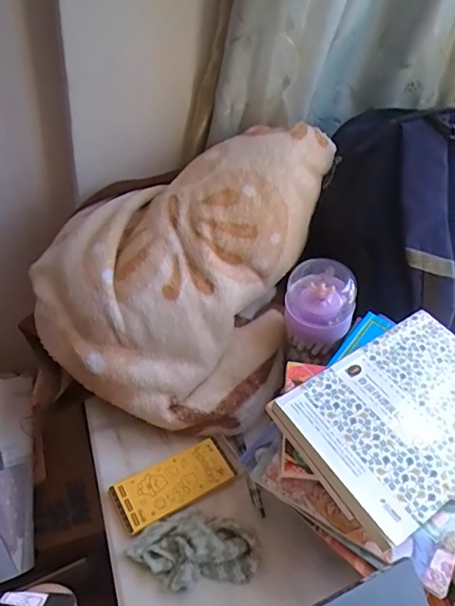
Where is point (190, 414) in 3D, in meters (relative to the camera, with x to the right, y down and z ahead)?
(-0.045, 0.136, 0.581)

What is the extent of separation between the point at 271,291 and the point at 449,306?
0.24m

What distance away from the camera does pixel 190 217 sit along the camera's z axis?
1.918 ft

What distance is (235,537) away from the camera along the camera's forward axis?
520mm

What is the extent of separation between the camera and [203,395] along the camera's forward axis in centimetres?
59.7

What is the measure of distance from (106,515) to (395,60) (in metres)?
0.69

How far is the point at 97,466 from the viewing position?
0.59 meters

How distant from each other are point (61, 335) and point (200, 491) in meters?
0.26

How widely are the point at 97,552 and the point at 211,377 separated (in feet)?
1.34

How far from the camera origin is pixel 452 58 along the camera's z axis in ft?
2.17

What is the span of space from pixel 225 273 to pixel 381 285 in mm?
216

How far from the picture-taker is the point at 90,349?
573mm

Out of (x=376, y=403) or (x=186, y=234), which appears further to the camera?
(x=186, y=234)

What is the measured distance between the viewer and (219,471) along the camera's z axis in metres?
0.58

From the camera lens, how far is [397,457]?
1.410 ft

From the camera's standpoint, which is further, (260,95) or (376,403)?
(260,95)

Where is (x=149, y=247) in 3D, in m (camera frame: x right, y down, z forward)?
(-0.096, -0.068, 0.589)

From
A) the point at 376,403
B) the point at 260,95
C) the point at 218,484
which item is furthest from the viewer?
the point at 260,95

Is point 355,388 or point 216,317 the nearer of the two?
point 355,388

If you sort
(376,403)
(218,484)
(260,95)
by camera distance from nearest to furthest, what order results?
(376,403) → (218,484) → (260,95)

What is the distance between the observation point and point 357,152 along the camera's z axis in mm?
611

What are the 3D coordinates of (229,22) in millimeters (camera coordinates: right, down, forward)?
(2, -327, 555)

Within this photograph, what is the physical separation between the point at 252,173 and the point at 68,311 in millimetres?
284
